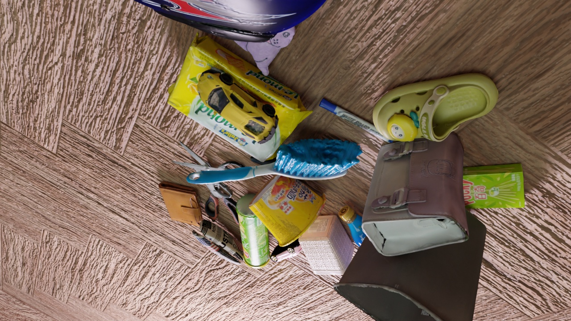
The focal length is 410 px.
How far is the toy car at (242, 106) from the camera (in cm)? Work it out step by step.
Edge pixels: (198, 77), (275, 133)
Real size ≈ 15.9 cm
Apparent size = sqrt((275 - 198)^2 + (133 - 77)^2) = 95 px
Depth = focal length * real size / apparent size = 410 * 15.9 / 95 = 68.6 cm
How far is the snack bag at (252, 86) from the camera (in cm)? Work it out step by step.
Edge pixels: (182, 65), (291, 134)
Real size ≈ 23.3 cm
Apparent size = sqrt((291 - 182)^2 + (134 - 65)^2) = 129 px
Depth = focal length * real size / apparent size = 410 * 23.3 / 129 = 74.1 cm
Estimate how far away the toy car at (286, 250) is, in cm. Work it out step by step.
Edge pixels: (270, 257), (301, 246)
Real size ≈ 8.2 cm
Apparent size = sqrt((301 - 270)^2 + (257 - 246)^2) = 33 px
Depth = focal length * real size / apparent size = 410 * 8.2 / 33 = 101.9 cm
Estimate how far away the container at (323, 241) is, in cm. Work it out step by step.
Edge pixels: (326, 215), (326, 274)
Real size ≈ 13.6 cm
Apparent size = 274 - 215 = 59 px
Depth = focal length * real size / apparent size = 410 * 13.6 / 59 = 94.5 cm
